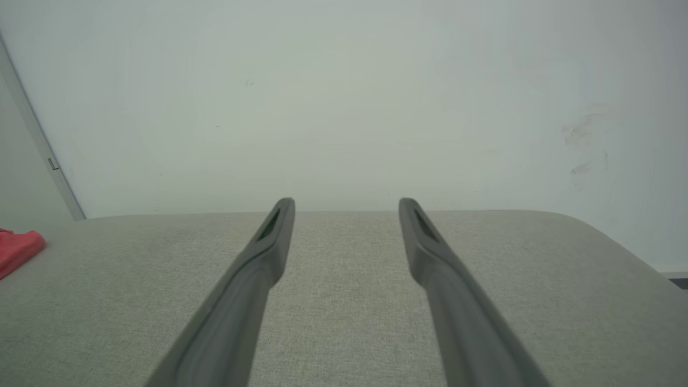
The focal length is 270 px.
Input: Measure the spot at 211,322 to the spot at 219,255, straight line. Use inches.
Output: 14.6
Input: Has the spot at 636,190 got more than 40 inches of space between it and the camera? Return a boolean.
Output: false
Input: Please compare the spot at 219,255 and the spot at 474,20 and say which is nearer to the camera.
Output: spot at 219,255
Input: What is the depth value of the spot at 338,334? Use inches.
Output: 10.1
